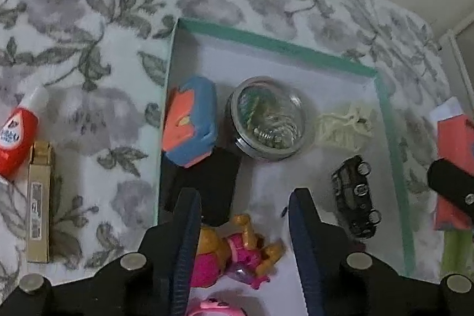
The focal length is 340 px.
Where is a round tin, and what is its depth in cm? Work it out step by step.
Position in the image: (268, 119)
Edge pixels: (261, 76), (281, 160)
Size in pixels = √((281 − 261)² + (160 − 76)²) = 86 px
Actual size ≈ 7.1 cm
Distance from the camera = focal length × actual size ÷ size in pixels = 340 × 7.1 ÷ 86 = 28.1 cm
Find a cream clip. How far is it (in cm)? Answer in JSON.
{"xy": [345, 121], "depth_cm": 29.2}
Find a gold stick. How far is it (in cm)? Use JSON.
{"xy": [40, 201], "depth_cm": 18.4}
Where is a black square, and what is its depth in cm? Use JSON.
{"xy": [209, 184], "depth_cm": 22.5}
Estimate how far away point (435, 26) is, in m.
0.574
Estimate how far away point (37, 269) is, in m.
0.179
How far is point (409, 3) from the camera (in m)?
0.529
